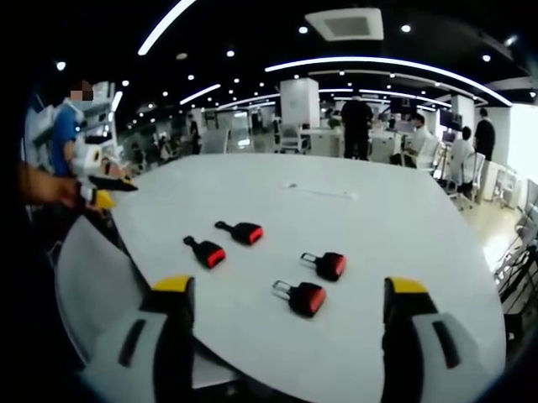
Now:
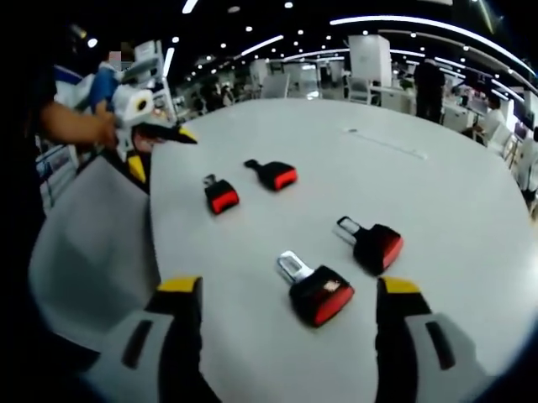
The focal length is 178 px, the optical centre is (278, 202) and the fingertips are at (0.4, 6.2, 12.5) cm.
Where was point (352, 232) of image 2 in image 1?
[312, 260]
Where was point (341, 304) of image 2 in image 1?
[321, 298]
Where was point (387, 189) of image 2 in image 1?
[328, 229]
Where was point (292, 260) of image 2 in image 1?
[280, 285]
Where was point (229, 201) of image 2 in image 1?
[219, 257]
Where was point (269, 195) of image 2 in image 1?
[245, 248]
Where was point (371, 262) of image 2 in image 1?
[329, 275]
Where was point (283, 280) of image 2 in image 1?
[279, 298]
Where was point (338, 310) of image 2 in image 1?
[321, 303]
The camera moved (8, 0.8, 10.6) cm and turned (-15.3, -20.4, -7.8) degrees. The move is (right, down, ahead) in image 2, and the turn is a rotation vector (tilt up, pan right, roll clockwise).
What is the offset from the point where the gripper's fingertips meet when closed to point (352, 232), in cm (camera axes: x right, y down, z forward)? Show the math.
Same point in image 1: (312, 260)
Lens distortion: too large to triangulate
Depth by eye ≈ 20.8 cm
Right of the camera ≈ 9.4 cm
Down from the camera ≈ 3.7 cm
Offset = (right, down, depth) - fingertips = (9.4, 3.7, 20.8) - (0.4, 6.2, 12.5) = (9.0, -2.5, 8.3) cm
If I closed now, would that point be between the fingertips? no
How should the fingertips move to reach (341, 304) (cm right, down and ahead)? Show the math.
Same point in image 1: (321, 298)
Lens distortion: too large to triangulate
Depth by eye ≈ 13.1 cm
Right of the camera ≈ 5.6 cm
Down from the camera ≈ 9.0 cm
Offset = (right, down, depth) - fingertips = (5.6, 9.0, 13.1) - (0.4, 6.2, 12.5) = (5.2, 2.8, 0.6) cm
If I closed now, would that point be between the fingertips? no
